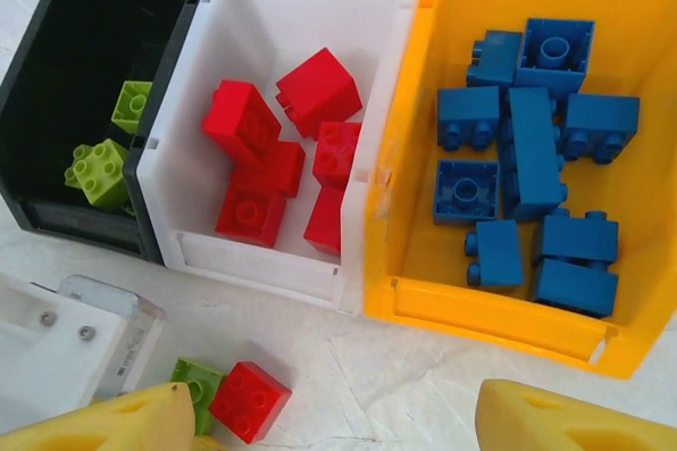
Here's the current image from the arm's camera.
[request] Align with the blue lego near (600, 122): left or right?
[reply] The blue lego near (600, 122) is positioned to the gripper's right.
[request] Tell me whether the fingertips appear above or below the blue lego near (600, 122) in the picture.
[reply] In the picture, the fingertips are below the blue lego near (600, 122).
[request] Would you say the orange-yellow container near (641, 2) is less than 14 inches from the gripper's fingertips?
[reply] yes
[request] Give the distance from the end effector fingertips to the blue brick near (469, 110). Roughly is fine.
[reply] Straight-line range from the fingertips to the blue brick near (469, 110): 7 inches.
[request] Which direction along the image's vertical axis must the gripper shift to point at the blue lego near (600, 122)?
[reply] Seen from the hand camera, aiming at the blue lego near (600, 122) calls for a shift up.
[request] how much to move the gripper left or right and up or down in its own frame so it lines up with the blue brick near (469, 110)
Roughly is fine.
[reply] The sideways and vertical offset from the gripper's axis to the blue brick near (469, 110) is 3 inches to the right and 1 inch up.
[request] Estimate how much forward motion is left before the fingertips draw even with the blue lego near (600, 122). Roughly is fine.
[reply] Moving straight along its axis, the tool tip reaches the level of the blue lego near (600, 122) after 6 inches.
